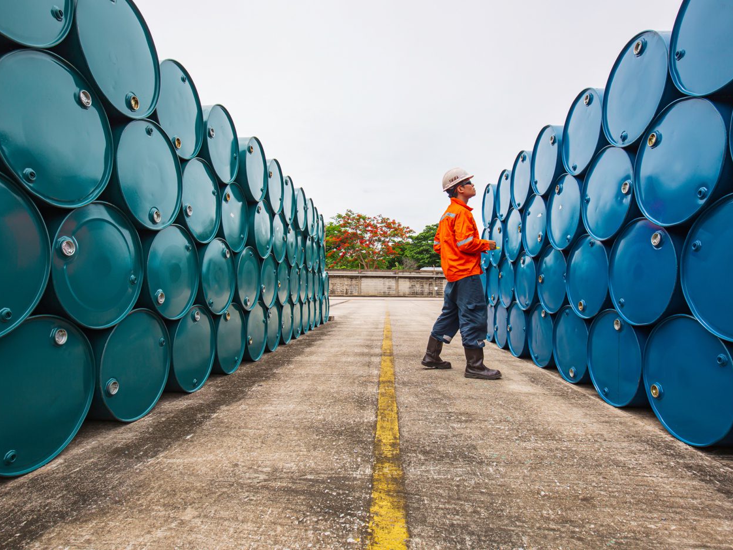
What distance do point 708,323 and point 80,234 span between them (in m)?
3.61

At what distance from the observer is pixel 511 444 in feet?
7.51

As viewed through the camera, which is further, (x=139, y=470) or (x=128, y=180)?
(x=128, y=180)

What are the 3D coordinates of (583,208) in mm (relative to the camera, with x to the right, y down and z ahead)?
(1939, -598, 3387)

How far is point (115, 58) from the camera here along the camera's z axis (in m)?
2.33

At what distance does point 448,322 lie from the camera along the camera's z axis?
417cm

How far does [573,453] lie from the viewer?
2.20 metres

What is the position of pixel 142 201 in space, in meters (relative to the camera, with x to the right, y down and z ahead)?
(-1.57, -0.52, 2.60)

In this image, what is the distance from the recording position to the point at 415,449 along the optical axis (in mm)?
2199

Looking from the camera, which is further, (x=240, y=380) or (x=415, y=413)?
(x=240, y=380)

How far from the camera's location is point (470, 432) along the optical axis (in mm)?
2458

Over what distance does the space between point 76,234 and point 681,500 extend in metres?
3.36

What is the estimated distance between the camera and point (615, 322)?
3.00 m

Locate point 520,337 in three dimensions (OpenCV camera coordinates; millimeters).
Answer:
(1992, 815, 4894)

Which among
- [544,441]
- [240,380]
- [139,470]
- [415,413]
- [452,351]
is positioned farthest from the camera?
[452,351]

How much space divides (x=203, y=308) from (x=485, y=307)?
279 centimetres

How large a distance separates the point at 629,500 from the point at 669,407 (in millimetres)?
1098

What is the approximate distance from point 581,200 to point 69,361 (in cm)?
404

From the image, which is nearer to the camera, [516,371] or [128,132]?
[128,132]

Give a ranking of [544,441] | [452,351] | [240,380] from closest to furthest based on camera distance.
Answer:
[544,441]
[240,380]
[452,351]

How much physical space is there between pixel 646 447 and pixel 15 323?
137 inches

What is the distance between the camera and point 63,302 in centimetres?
199

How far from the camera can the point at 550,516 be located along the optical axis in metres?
1.61
